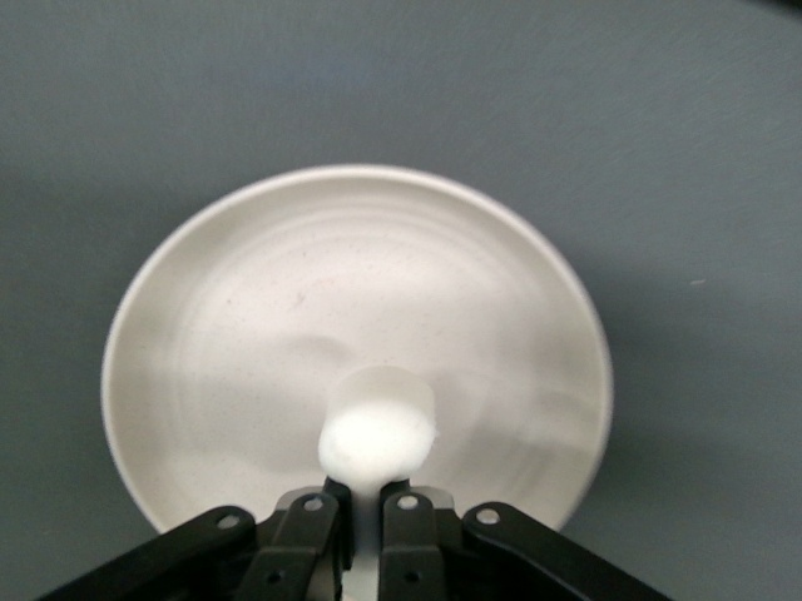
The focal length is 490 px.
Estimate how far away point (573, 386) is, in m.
0.199
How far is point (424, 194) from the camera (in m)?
0.176
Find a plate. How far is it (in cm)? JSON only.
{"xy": [321, 274], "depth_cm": 19.5}
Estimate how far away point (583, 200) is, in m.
0.194
